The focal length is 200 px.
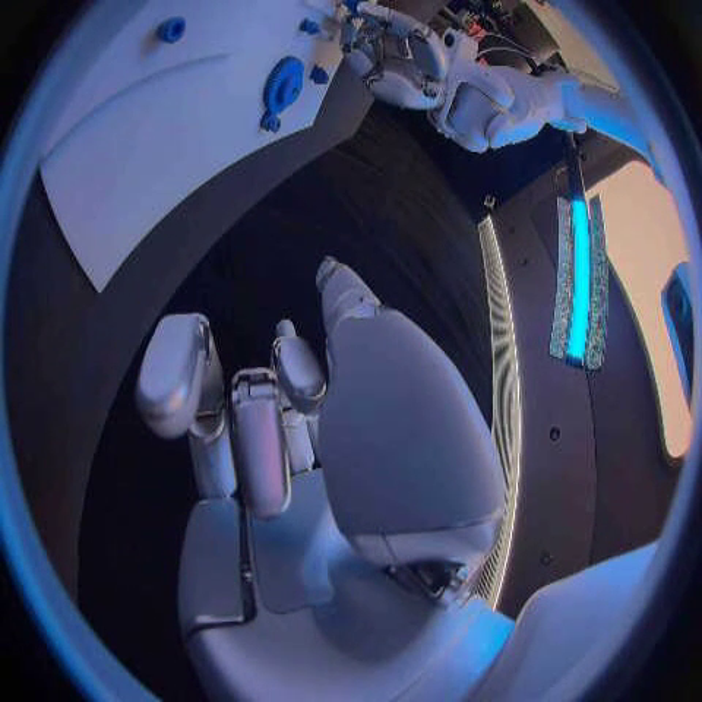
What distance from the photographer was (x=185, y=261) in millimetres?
209

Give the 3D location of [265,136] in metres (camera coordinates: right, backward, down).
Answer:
(-0.112, -0.201, -0.239)

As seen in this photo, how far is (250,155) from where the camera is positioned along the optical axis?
0.20 metres

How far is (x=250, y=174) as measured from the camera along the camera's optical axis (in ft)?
0.79

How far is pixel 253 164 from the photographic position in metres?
0.23

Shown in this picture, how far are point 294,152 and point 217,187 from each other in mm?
219

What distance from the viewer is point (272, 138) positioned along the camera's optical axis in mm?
219

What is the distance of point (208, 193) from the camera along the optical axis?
17.7 centimetres

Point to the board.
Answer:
(148, 148)

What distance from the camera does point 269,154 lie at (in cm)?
24.7

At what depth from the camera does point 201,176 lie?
146 mm

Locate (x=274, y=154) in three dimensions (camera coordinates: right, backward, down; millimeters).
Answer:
(-120, -258, -265)
